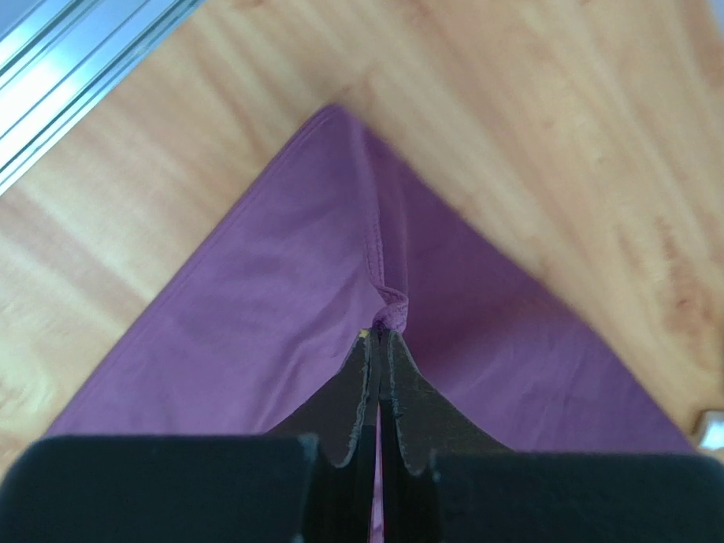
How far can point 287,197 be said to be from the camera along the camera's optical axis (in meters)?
0.315

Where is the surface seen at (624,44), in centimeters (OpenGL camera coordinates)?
(19.4, 16.8, -36.9)

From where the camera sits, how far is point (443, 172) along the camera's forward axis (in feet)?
1.138

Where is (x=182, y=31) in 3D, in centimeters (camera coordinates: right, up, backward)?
(-9.7, 13.0, -28.1)

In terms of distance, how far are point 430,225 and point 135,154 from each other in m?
0.187

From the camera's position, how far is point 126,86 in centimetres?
27.9

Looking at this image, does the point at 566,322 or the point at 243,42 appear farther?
the point at 566,322

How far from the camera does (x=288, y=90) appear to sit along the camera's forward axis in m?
0.304

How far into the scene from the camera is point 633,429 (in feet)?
1.502

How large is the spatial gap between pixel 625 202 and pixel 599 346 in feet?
0.401

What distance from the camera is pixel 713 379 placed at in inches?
19.14

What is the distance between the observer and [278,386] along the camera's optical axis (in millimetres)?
335

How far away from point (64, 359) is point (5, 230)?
0.078 metres

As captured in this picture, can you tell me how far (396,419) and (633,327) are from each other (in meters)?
0.423

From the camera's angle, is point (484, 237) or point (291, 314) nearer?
point (291, 314)

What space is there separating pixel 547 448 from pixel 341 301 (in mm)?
234

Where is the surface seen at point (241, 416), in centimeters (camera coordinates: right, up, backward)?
(-7.8, -9.4, -33.4)

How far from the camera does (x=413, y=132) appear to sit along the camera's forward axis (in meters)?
0.334

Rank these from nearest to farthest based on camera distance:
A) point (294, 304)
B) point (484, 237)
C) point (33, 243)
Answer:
point (33, 243) → point (294, 304) → point (484, 237)

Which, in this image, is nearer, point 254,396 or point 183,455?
point 183,455

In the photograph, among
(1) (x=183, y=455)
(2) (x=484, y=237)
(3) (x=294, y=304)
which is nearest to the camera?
(1) (x=183, y=455)

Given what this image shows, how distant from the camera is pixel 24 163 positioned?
27.2 cm

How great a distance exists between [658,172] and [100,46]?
403 mm
